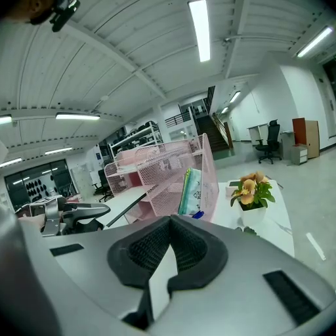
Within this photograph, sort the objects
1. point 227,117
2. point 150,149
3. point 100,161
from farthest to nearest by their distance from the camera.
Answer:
point 100,161, point 227,117, point 150,149

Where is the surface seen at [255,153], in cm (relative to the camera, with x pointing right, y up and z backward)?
(305.4, 50.6, -274.4)

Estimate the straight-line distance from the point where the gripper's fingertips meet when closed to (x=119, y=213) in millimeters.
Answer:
162

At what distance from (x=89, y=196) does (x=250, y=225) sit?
21.222ft

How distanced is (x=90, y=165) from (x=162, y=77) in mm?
5665

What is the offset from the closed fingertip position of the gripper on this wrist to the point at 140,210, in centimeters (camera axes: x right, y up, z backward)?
(-13.4, -15.9, -34.7)

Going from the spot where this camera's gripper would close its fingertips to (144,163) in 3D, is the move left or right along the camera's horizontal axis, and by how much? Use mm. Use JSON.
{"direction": "left", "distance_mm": 54}

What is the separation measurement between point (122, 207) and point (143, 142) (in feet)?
10.589

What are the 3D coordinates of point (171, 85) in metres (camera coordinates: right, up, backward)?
(0.069, 2.465, -2.424)

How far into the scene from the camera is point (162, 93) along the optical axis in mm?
2542

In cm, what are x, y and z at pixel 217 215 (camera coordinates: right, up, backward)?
(16.9, -16.7, -30.5)

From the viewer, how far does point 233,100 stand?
11.854 feet

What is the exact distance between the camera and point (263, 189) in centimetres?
18.3

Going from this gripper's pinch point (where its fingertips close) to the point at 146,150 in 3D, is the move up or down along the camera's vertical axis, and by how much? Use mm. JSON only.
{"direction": "up", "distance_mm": 95}

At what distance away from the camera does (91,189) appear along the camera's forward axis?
4.727 m

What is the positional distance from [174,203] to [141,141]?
3261 millimetres

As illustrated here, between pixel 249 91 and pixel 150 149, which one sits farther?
pixel 249 91

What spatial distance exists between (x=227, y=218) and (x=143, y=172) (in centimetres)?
29.9

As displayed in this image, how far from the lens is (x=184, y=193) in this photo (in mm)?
280

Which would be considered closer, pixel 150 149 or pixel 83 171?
pixel 150 149

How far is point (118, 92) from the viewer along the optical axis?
2.100 m

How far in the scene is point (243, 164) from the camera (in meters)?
2.398

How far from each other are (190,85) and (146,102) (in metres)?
1.588

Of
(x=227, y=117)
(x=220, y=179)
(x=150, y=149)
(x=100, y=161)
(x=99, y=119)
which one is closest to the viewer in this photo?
(x=150, y=149)

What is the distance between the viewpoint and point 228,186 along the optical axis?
0.378 metres

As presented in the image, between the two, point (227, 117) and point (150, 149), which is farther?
point (227, 117)

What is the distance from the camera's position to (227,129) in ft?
12.452
